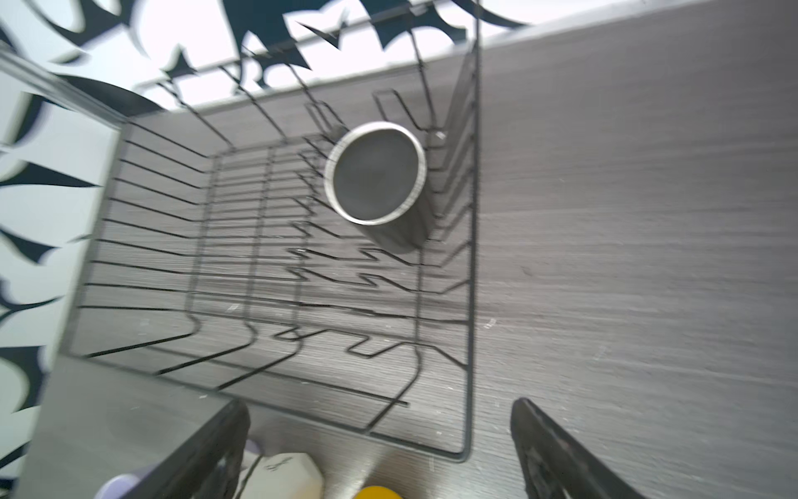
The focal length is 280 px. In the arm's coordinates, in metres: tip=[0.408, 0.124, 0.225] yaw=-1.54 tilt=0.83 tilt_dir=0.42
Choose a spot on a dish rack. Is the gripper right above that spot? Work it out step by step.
Dish rack: at (239, 295)
Where the gripper would land: (465, 364)
Offset right in the image: about -0.298 m
Offset up in the image: about 0.076 m
Image right, in the arm's axes = (cos(yaw), sin(yaw)) = (cos(-1.54), sin(-1.54)) = (0.031, -1.000)
Image up, in the arm's axes = (-sin(yaw), cos(yaw)) = (1.000, 0.031)
Move = offset right * image right + offset up * image up = -0.298 * (0.031, -1.000) + 0.076 * (1.000, 0.031) = (0.067, 0.300) m
New position = tip + move = (0.408, 0.124) + (0.067, 0.300) = (0.475, 0.424) m
Length of the move = sqrt(0.067^2 + 0.300^2) = 0.307 m
Lined up (within 0.02 m)? 0.307 >= 0.02, so no
